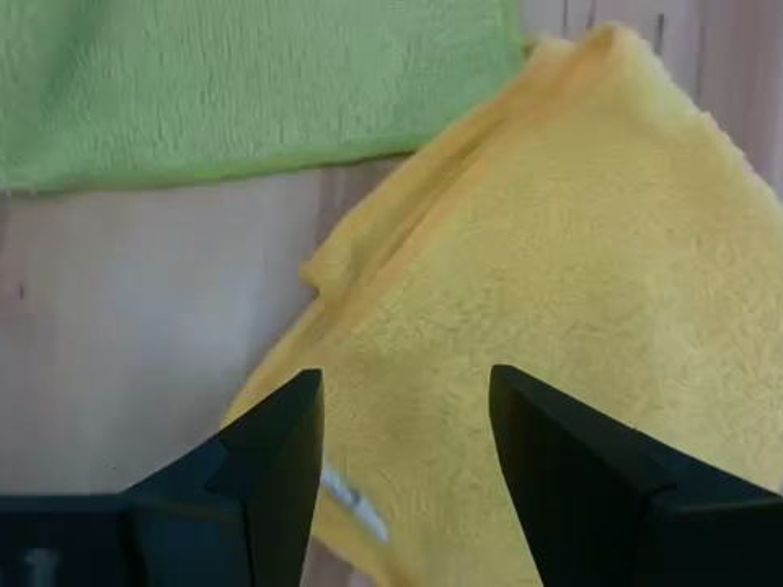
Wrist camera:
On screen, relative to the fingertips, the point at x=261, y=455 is lower.
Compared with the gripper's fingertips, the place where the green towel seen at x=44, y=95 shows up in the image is higher.
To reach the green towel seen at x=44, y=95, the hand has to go left.
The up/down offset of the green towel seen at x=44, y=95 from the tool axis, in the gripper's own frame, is 2.3 inches up.
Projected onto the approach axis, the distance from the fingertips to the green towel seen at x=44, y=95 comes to 3.2 inches.
